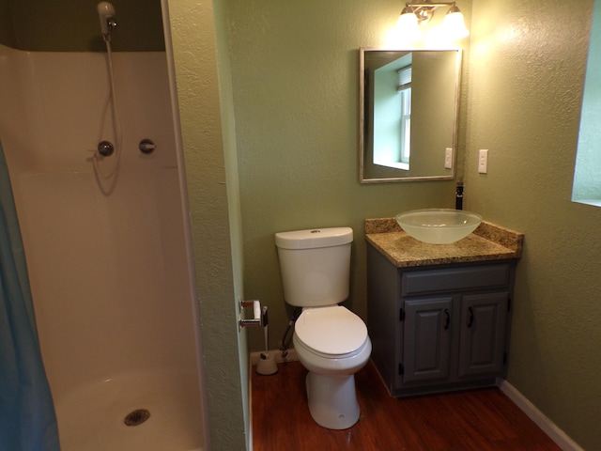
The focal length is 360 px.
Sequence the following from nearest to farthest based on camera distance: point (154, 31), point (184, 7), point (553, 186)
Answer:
point (184, 7)
point (553, 186)
point (154, 31)

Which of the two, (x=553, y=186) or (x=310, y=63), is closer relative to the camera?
(x=553, y=186)

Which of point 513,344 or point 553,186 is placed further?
point 513,344

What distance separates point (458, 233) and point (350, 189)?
64 centimetres

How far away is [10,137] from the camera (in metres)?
1.65

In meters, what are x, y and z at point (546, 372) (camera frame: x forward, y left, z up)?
(1.61, -1.09, -0.65)

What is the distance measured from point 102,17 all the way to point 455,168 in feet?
6.39

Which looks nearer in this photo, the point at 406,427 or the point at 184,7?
the point at 184,7

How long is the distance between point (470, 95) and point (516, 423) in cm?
168

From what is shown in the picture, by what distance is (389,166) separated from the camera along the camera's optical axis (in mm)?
2105

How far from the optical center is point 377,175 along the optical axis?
210cm

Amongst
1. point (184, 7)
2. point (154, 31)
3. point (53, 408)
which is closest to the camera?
point (184, 7)

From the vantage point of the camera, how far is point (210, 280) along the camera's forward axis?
1.14 meters

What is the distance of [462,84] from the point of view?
2043mm

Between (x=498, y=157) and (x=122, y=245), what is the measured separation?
6.51ft

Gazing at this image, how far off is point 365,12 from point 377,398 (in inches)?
79.3

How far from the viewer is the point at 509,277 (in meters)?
1.77

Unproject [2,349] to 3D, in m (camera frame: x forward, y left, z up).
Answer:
(1.10, 0.91, -0.37)

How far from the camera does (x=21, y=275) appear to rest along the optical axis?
46.1 inches

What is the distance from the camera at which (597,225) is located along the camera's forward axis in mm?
1317

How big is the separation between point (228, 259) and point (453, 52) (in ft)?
5.69

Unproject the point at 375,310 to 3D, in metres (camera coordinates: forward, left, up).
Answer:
(2.08, -0.43, -0.49)

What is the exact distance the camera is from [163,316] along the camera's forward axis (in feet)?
6.54
